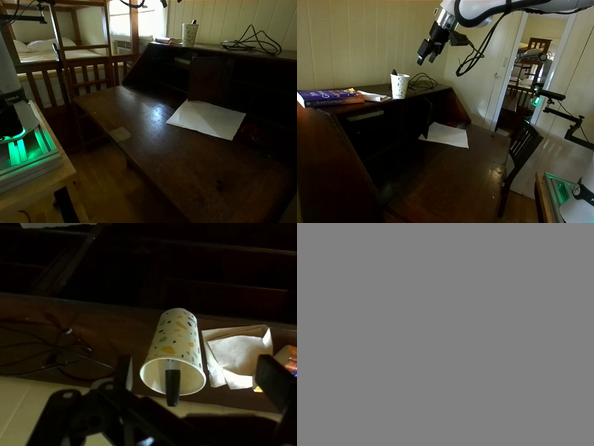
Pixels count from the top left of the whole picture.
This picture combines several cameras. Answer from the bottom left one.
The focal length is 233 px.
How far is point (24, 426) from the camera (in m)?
0.546
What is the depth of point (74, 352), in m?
0.484
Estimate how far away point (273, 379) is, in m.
0.139
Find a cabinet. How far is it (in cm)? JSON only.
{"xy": [126, 328], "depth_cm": 42.0}
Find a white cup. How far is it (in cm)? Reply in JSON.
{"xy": [175, 339], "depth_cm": 30.5}
